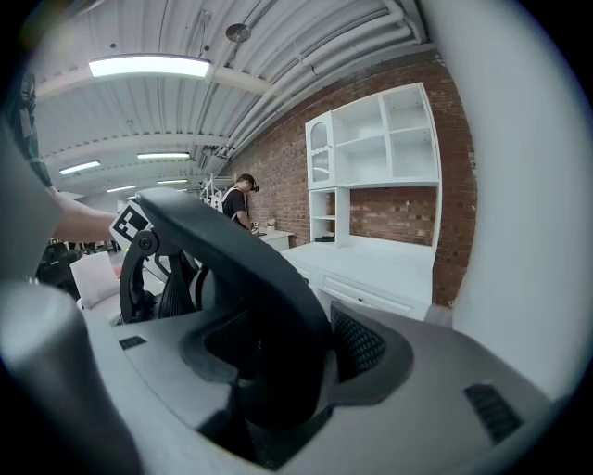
### depth of point x=342, y=144
Options: 3ft | 6ft
3ft

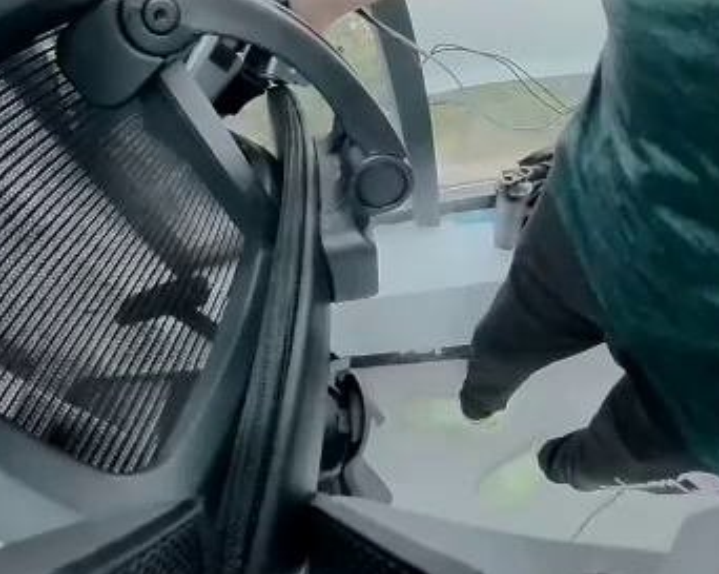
### depth of point x=429, y=343
Options: 7ft | 3ft
3ft

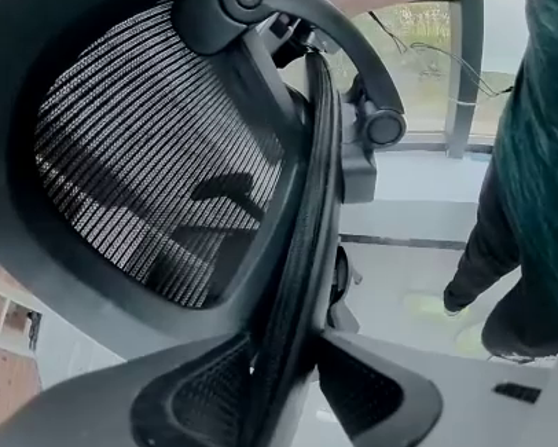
### depth of point x=366, y=241
Options: 6ft | 3ft
3ft

